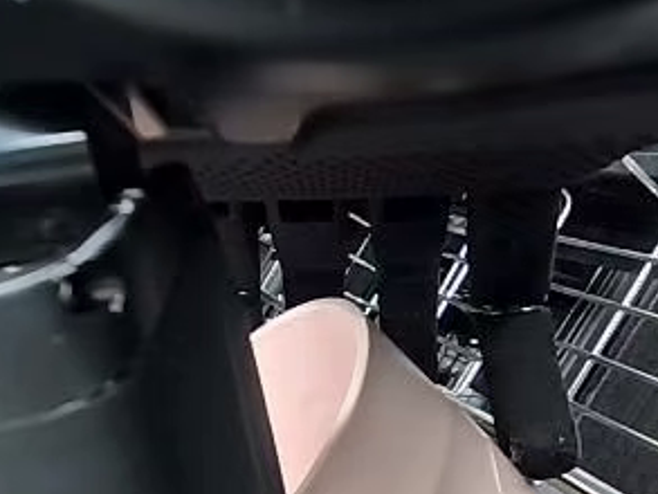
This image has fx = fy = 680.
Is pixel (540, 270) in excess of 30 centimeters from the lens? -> no
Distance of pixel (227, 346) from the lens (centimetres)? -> approximately 6.6 centimeters
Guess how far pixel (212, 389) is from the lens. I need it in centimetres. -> approximately 6.2 centimeters
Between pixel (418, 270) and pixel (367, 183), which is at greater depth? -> pixel (418, 270)
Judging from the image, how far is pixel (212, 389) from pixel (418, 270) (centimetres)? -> approximately 9.9 centimeters
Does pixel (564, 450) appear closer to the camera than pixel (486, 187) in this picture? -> no
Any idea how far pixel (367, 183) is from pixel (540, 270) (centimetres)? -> approximately 7.5 centimeters
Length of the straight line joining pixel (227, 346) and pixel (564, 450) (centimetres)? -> approximately 9.3 centimeters
